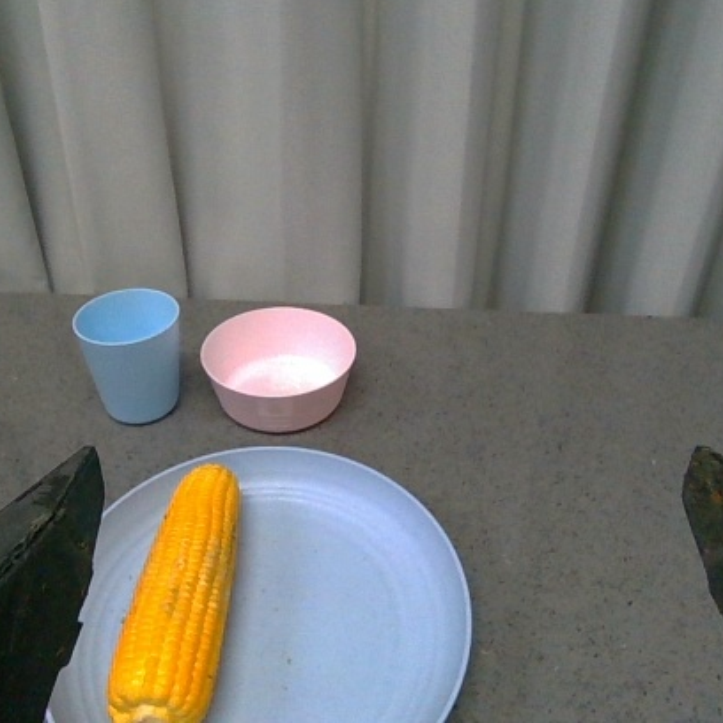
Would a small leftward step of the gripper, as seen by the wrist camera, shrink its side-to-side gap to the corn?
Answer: yes
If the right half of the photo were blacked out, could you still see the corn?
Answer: yes
